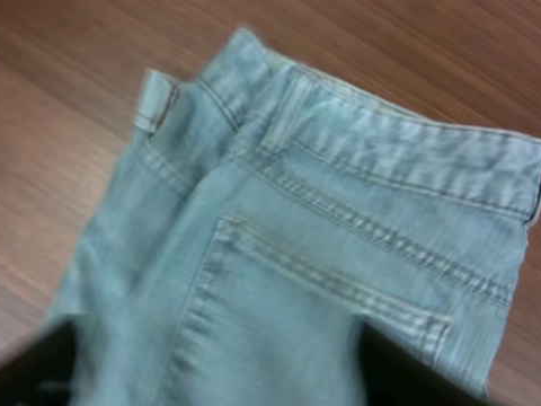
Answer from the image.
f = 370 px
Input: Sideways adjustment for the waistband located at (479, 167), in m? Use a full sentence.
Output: The side-to-side move that centers the gripper on the waistband located at (479, 167) is 0.178 m right.
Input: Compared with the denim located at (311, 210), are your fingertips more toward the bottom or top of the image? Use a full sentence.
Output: The fingertips are nearer the bottom of the image than the denim located at (311, 210).
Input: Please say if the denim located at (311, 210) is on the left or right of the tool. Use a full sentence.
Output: Relative to the gripper, the denim located at (311, 210) is on the right.
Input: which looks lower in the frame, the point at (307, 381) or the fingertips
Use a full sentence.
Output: In the frame, the point at (307, 381) appears lower than the fingertips.
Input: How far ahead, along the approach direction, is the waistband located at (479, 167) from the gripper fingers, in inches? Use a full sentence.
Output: Along the tool axis, the waistband located at (479, 167) sits beyond the tool tip by 6.4 in.
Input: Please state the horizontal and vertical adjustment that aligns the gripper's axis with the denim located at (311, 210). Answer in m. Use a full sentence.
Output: The alignment correction needed for the denim located at (311, 210) in the end effector's frame is 0.057 m right and 0.031 m down.
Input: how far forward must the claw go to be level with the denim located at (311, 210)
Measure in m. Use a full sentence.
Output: Ignoring sideways offset, the denim located at (311, 210) is ahead of the fingertips along the gripper's pointing direction by 0.132 m.
